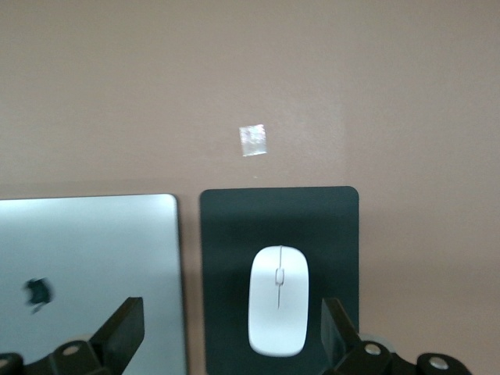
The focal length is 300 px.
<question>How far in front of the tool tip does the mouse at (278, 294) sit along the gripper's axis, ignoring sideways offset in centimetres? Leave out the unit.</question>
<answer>13.3</answer>
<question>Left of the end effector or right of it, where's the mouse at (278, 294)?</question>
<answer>right</answer>
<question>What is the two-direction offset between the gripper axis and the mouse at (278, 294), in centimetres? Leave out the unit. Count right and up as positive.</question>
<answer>3.6, -5.4</answer>
